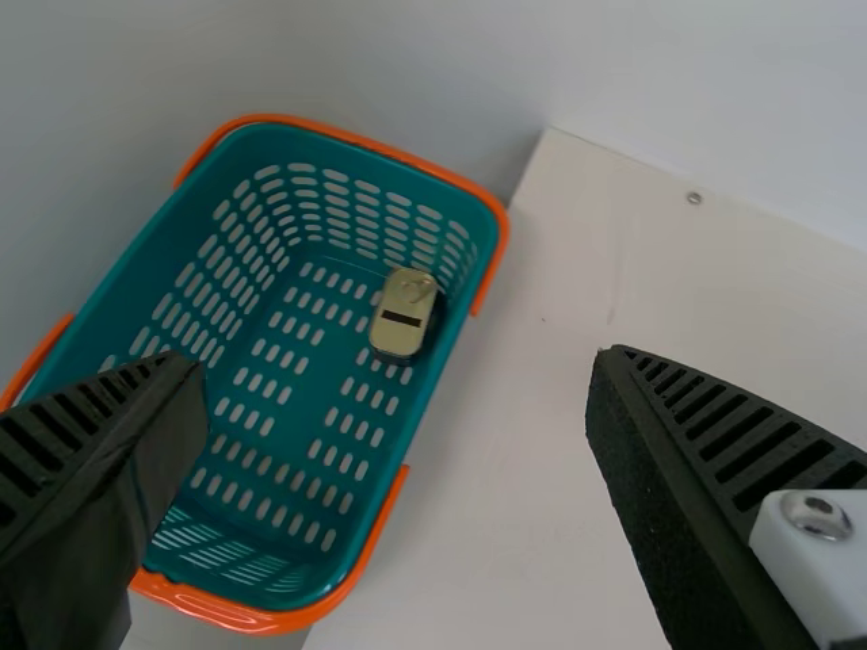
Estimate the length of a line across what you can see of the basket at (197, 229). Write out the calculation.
Actual span ≈ 24.9 cm
Opposite edges: (92, 293), (414, 434)
Span in the image = √((414 - 92)² + (434 - 293)²) = 352 px
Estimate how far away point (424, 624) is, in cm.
37.1
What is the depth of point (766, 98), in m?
0.450
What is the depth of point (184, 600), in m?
0.299
